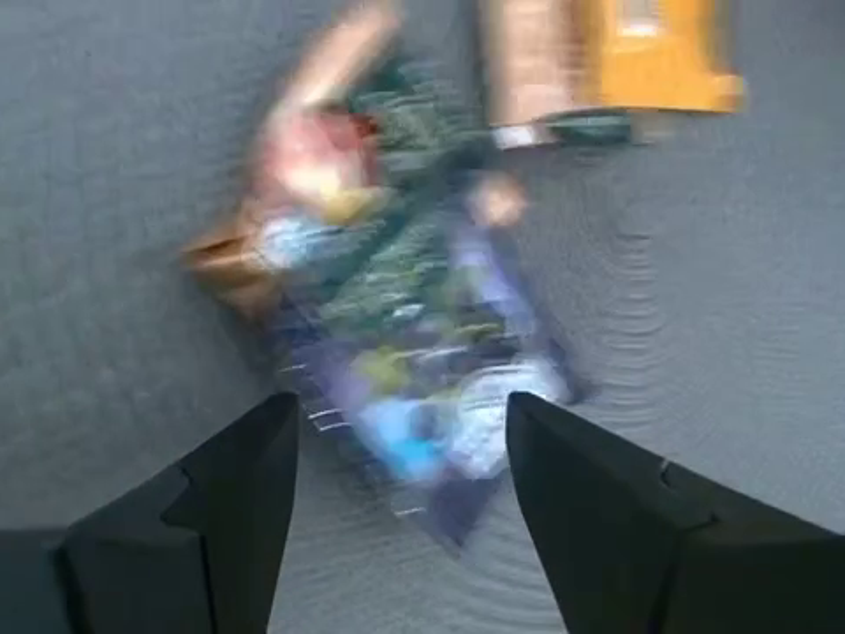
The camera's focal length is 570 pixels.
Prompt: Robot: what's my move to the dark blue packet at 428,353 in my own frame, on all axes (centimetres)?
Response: right: 0.7 centimeters; up: 0.4 centimeters; forward: 2.5 centimeters

